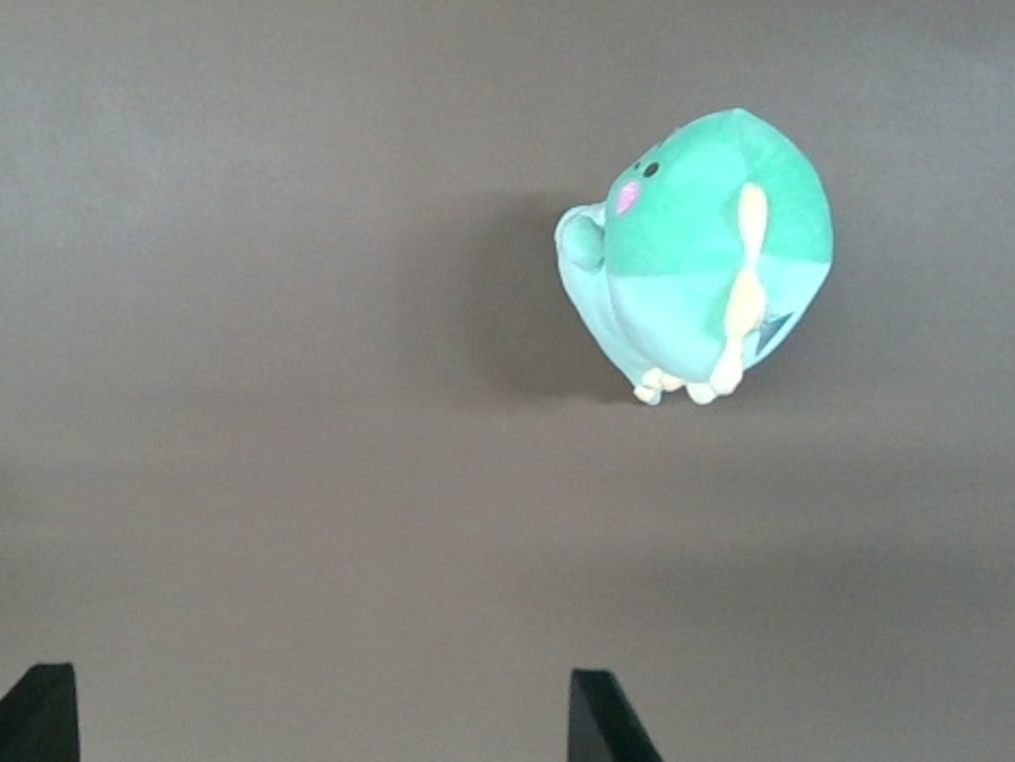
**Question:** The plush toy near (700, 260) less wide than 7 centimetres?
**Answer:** No

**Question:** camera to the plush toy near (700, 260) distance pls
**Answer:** Somewhere near 373 millimetres.

